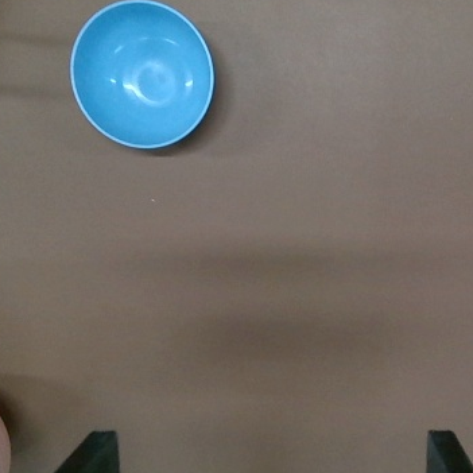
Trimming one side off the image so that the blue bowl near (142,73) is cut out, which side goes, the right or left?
left
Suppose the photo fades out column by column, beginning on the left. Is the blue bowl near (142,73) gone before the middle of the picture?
yes
